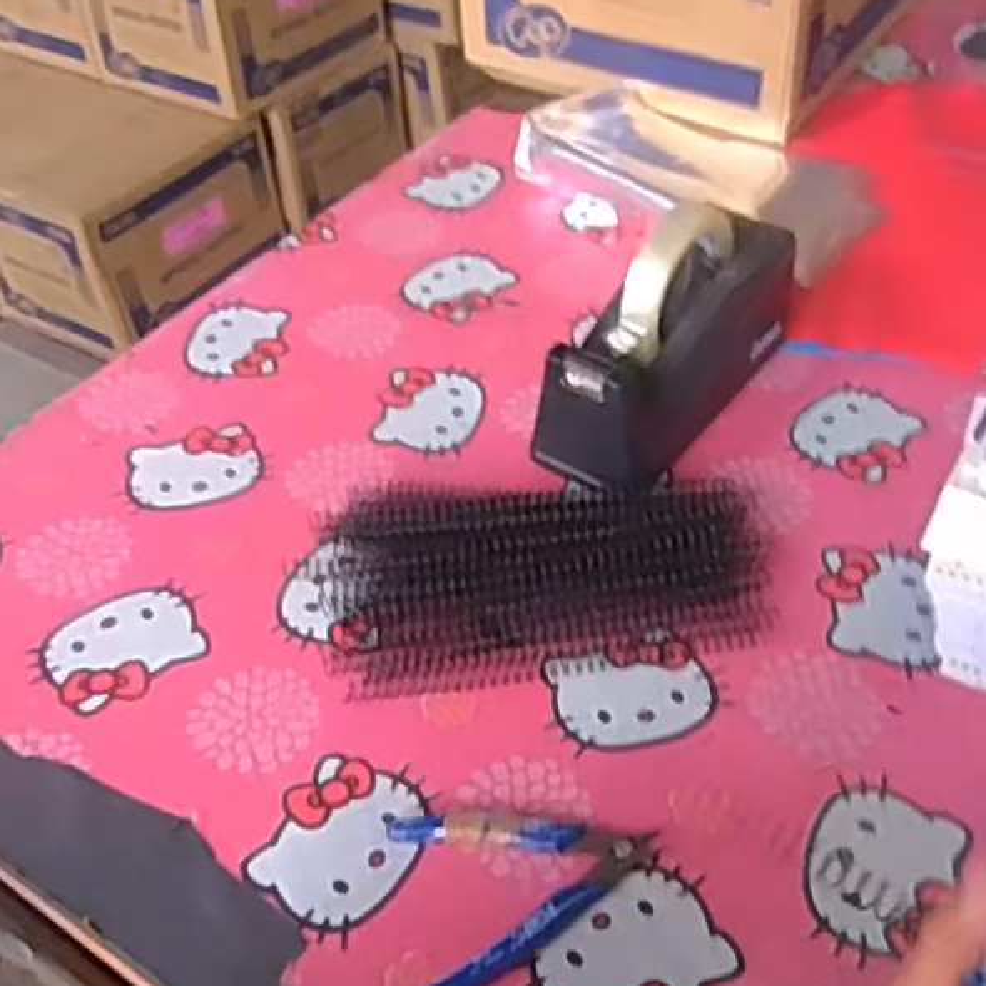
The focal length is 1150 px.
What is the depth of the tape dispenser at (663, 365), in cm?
69.7
